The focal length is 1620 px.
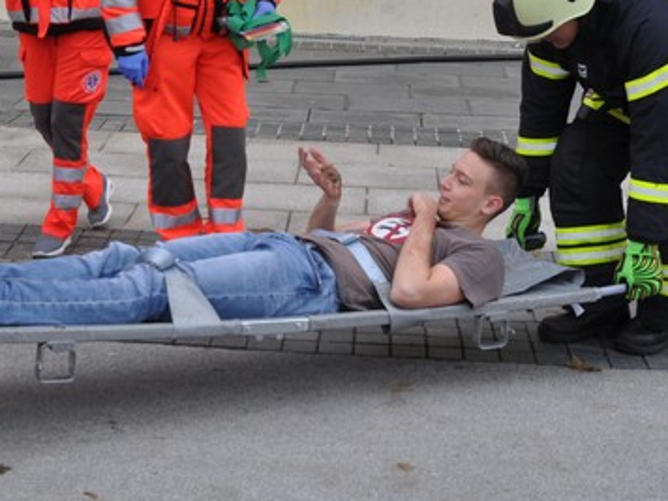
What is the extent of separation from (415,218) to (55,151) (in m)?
2.08

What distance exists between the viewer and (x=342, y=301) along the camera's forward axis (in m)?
4.99

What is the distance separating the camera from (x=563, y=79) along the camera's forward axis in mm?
5588

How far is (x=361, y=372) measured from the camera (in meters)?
5.31

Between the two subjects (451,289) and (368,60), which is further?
(368,60)

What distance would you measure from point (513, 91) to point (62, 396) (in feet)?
19.8

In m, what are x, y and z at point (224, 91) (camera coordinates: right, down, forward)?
(-0.41, -0.60, 6.02)

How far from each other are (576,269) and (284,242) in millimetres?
1067

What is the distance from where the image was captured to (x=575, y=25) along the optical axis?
5.10 m

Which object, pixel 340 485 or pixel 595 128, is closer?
pixel 340 485

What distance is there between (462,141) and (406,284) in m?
3.99

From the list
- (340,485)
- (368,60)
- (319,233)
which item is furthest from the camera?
(368,60)

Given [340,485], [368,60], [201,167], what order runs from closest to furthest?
[340,485]
[201,167]
[368,60]

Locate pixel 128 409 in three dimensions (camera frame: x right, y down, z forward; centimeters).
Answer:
(-62, 48, 487)

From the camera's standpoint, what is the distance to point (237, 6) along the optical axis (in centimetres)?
587

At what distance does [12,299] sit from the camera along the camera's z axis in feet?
15.0

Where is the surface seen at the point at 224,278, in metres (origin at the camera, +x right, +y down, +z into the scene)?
(-0.33, 0.08, 4.83)

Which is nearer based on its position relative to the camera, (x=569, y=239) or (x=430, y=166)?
(x=569, y=239)

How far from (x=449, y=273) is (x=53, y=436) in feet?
4.24

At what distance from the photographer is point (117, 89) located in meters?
9.99

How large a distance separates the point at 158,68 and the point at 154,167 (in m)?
0.39

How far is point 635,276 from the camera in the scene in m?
5.26

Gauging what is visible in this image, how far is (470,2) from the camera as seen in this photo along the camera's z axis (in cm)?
1174
